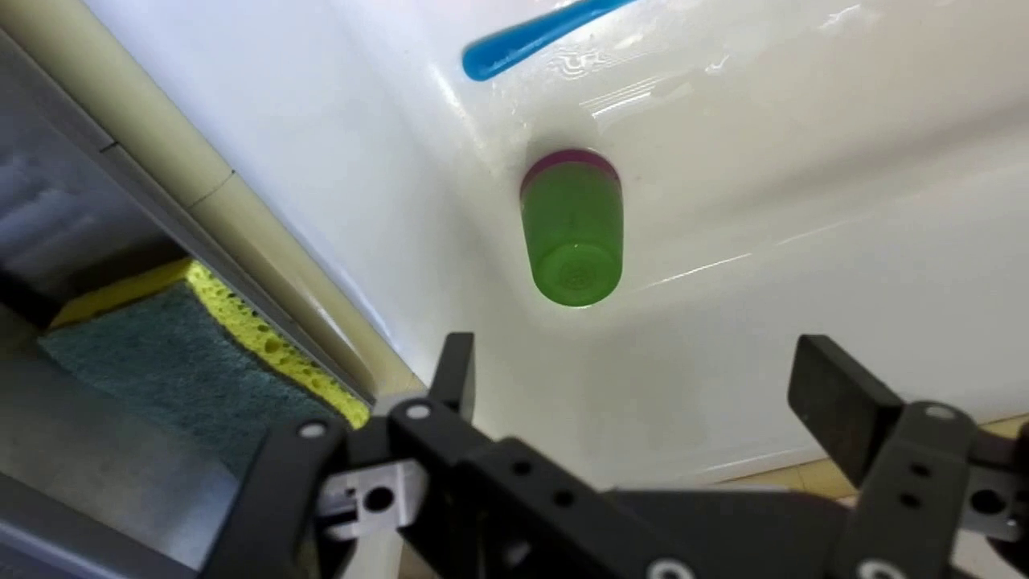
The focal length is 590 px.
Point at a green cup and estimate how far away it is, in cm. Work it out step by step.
Position in the image: (569, 183)
Edge pixels: (569, 149), (576, 305)
Apparent size = sqrt((576 - 569)^2 + (305 - 149)^2) = 156 px
True size: about 11.1 cm
Depth = focal length * true size / apparent size = 590 * 11.1 / 156 = 42.0 cm
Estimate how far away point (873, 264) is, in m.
0.462
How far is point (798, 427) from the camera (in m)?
0.408
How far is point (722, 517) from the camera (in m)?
0.090
